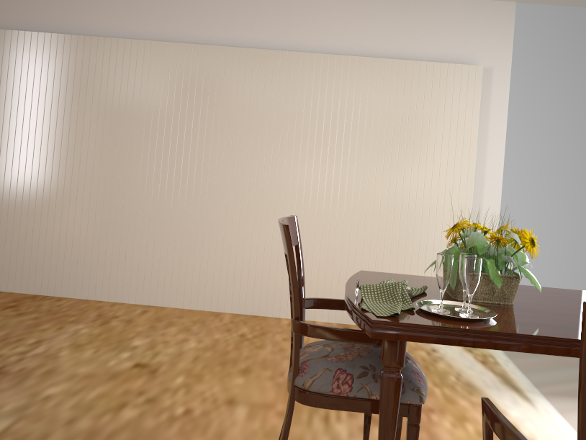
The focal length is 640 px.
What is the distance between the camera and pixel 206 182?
4.70m

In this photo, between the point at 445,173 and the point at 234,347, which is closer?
the point at 234,347

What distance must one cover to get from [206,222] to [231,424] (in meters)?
2.14

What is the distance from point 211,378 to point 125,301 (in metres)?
1.70

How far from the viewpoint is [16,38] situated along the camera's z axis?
472 centimetres

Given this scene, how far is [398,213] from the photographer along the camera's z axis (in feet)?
15.1

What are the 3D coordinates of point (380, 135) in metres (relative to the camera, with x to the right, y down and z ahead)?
(0.64, -0.62, 4.58)

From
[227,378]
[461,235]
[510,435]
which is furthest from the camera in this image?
[227,378]

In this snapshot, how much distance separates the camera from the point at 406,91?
4.54m

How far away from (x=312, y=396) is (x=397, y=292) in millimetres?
354

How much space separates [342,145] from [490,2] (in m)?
1.52

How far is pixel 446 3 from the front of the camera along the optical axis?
14.9 feet

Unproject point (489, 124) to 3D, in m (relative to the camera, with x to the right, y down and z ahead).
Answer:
(1.44, -0.69, 4.59)

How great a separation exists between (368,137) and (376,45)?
70 centimetres

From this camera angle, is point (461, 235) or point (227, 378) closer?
point (461, 235)

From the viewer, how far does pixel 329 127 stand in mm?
4604

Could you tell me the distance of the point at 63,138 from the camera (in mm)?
4749

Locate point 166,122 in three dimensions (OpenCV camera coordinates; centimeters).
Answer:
(-93, -72, 469)

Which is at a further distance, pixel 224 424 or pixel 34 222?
pixel 34 222

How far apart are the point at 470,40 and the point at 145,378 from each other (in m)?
3.19

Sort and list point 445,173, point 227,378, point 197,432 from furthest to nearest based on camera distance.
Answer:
point 445,173, point 227,378, point 197,432

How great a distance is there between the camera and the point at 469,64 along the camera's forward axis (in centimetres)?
456

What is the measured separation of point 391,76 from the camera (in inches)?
179
